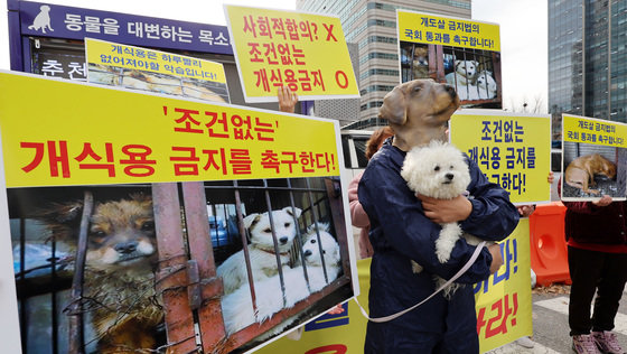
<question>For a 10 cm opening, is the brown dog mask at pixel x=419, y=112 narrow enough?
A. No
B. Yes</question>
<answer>A</answer>
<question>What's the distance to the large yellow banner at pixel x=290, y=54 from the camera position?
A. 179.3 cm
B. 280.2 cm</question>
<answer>A</answer>
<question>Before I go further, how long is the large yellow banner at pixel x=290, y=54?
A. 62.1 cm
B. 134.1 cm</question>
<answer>A</answer>
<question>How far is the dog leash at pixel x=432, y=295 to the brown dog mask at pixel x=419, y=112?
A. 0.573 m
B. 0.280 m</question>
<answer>A</answer>
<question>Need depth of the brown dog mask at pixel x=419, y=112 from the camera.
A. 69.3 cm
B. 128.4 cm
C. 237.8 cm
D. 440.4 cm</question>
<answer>B</answer>
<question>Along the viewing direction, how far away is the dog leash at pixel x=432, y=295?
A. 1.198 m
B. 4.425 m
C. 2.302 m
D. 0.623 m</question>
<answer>A</answer>
